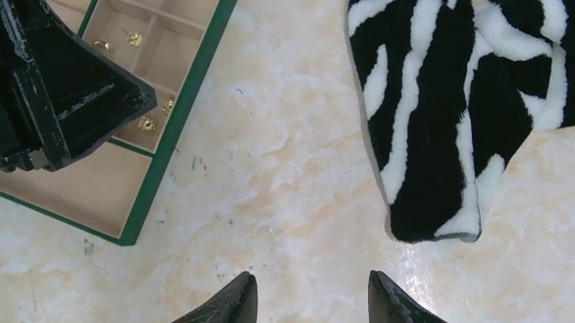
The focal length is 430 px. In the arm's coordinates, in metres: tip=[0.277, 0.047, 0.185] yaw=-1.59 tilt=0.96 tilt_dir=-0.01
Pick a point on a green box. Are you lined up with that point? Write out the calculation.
Green box: pixel (95, 195)
Going straight down, the gripper lands at: (318, 268)
Gap right in the picture: about -0.168 m
Gap up in the picture: about 0.055 m
Picture right, in the arm's axes = (cos(yaw), sin(yaw)) = (cos(-1.59), sin(-1.59)) = (-0.019, -1.000)
Picture up, in the arm's axes = (-sin(yaw), cos(yaw)) = (1.000, -0.019)
Move = gap right * picture right + gap up * picture up = -0.168 * (-0.019, -1.000) + 0.055 * (1.000, -0.019) = (0.058, 0.167) m
Goal = tip + move = (0.277, 0.047) + (0.058, 0.167) = (0.335, 0.214) m
Distance to move = sqrt(0.058^2 + 0.167^2) = 0.177 m
Lined up (within 0.02 m)? 0.177 >= 0.02, so no
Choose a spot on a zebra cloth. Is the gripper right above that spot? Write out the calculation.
Zebra cloth: pixel (495, 61)
Going straight down, the gripper lands at: (318, 268)
Gap right in the picture: about 0.121 m
Gap up in the picture: about 0.143 m
Picture right, in the arm's axes = (cos(yaw), sin(yaw)) = (cos(-1.59), sin(-1.59)) = (-0.019, -1.000)
Picture up, in the arm's axes = (-sin(yaw), cos(yaw)) = (1.000, -0.019)
Move = gap right * picture right + gap up * picture up = 0.121 * (-0.019, -1.000) + 0.143 * (1.000, -0.019) = (0.141, -0.124) m
Goal = tip + move = (0.277, 0.047) + (0.141, -0.124) = (0.418, -0.077) m
Distance to move = sqrt(0.141^2 + (-0.124)^2) = 0.188 m
Lined up (within 0.02 m)? 0.188 >= 0.02, so no
